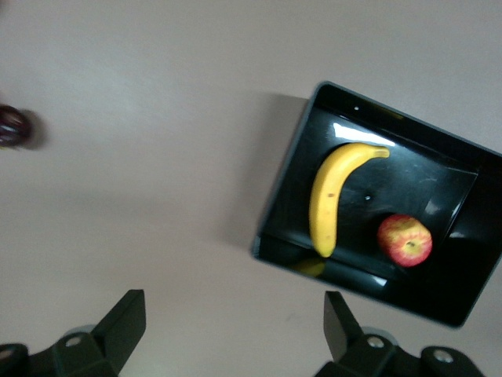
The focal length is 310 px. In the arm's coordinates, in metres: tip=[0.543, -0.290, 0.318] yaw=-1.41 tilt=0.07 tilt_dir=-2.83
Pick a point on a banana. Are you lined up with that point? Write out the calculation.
Banana: pixel (347, 157)
Where the gripper would land: (244, 198)
Error right in the picture ≈ 0.150 m
Error up in the picture ≈ 0.064 m
Picture right, in the arm's axes = (cos(yaw), sin(yaw)) = (cos(-1.41), sin(-1.41)) = (0.160, -0.987)
Picture up, in the arm's axes = (-sin(yaw), cos(yaw)) = (0.987, 0.160)
Move = error right × picture right + error up × picture up = 0.150 × (0.160, -0.987) + 0.064 × (0.987, 0.160) = (0.087, -0.138) m
New position = tip + move = (0.543, -0.290) + (0.087, -0.138) = (0.630, -0.428) m
Distance to move = √(0.087² + (-0.138)²) = 0.163 m
Lined up (within 0.02 m)? 0.163 ≥ 0.02, so no
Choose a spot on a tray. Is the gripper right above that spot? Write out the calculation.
Tray: pixel (440, 178)
Where the gripper would land: (244, 198)
Error right in the picture ≈ 0.310 m
Error up in the picture ≈ 0.026 m
Picture right, in the arm's axes = (cos(yaw), sin(yaw)) = (cos(-1.41), sin(-1.41)) = (0.160, -0.987)
Picture up, in the arm's axes = (-sin(yaw), cos(yaw)) = (0.987, 0.160)
Move = error right × picture right + error up × picture up = 0.310 × (0.160, -0.987) + 0.026 × (0.987, 0.160) = (0.075, -0.302) m
New position = tip + move = (0.543, -0.290) + (0.075, -0.302) = (0.618, -0.592) m
Distance to move = √(0.075² + (-0.302)²) = 0.311 m
Lined up (within 0.02 m)? 0.311 ≥ 0.02, so no
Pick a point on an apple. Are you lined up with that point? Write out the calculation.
Apple: pixel (403, 237)
Where the gripper would land: (244, 198)
Error right in the picture ≈ 0.225 m
Error up in the picture ≈ -0.050 m
Picture right, in the arm's axes = (cos(yaw), sin(yaw)) = (cos(-1.41), sin(-1.41)) = (0.160, -0.987)
Picture up, in the arm's axes = (-sin(yaw), cos(yaw)) = (0.987, 0.160)
Move = error right × picture right + error up × picture up = 0.225 × (0.160, -0.987) + (-0.050) × (0.987, 0.160) = (-0.013, -0.230) m
New position = tip + move = (0.543, -0.290) + (-0.013, -0.230) = (0.530, -0.520) m
Distance to move = √((-0.013)² + (-0.230)²) = 0.230 m
Lined up (within 0.02 m)? 0.230 ≥ 0.02, so no
